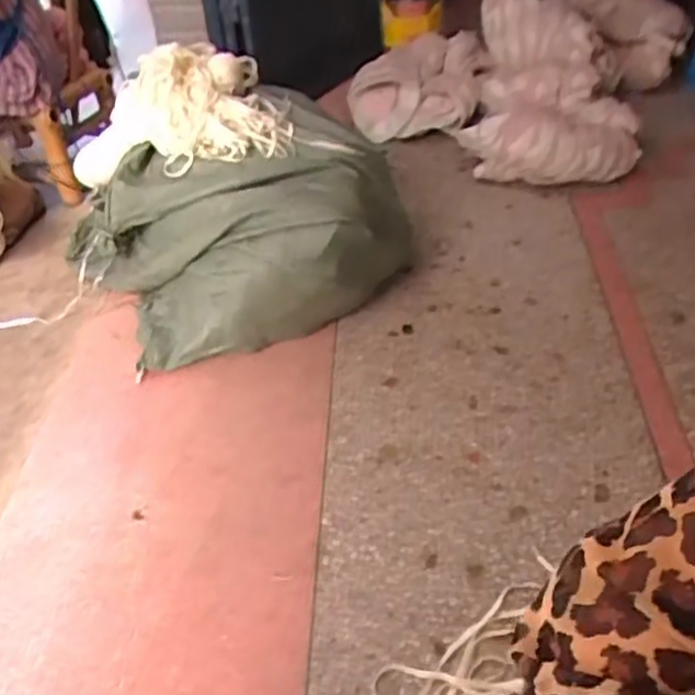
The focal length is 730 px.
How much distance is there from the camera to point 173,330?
1344 millimetres

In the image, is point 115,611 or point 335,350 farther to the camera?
point 335,350

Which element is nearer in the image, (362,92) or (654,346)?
(654,346)

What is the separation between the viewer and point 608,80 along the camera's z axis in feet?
6.776

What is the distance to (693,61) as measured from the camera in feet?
7.080

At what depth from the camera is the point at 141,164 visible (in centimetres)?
134.1

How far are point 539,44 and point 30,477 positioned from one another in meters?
1.780

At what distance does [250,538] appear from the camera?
1.101 metres

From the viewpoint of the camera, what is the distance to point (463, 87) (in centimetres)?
213.2

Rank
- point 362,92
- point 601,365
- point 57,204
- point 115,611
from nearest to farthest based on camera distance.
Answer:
1. point 115,611
2. point 601,365
3. point 57,204
4. point 362,92

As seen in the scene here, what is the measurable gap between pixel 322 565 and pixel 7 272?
41.90 inches

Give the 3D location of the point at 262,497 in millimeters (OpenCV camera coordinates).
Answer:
(-134, 236, 1148)

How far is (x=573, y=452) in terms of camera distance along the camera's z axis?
1204 millimetres

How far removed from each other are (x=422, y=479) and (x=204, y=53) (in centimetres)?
89.5

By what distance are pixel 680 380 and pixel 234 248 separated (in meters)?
0.828

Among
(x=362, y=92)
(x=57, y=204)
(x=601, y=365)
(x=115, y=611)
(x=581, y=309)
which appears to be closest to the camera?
(x=115, y=611)

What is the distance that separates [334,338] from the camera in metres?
1.367

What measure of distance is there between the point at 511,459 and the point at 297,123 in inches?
29.53

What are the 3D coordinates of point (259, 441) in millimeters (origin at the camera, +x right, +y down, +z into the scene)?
(-148, 157, 1221)

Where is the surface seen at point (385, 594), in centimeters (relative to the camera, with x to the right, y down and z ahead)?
(5.3, 34.6, 101.9)

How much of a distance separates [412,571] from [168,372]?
0.593 m

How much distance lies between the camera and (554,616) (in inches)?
14.66

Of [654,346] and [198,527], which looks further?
[654,346]
